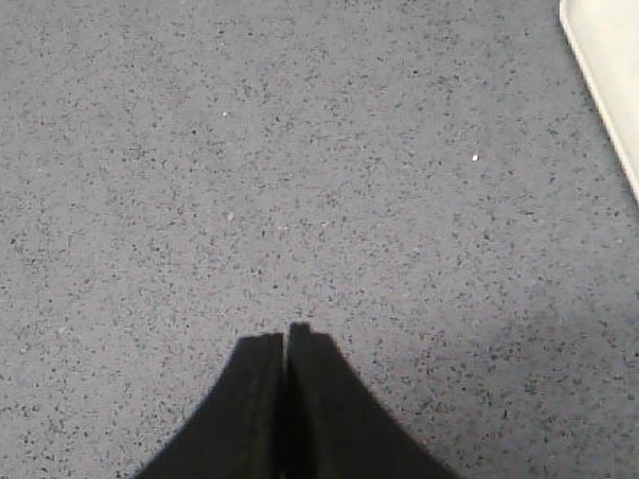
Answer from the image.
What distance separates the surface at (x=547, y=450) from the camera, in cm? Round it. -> 33 centimeters
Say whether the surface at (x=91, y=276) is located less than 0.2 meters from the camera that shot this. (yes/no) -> no
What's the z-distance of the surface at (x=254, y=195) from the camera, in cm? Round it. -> 42 centimeters
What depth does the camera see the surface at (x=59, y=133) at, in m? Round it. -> 0.48 meters
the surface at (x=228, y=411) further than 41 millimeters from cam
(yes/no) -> yes
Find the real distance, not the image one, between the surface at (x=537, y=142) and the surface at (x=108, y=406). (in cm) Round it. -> 28 centimeters
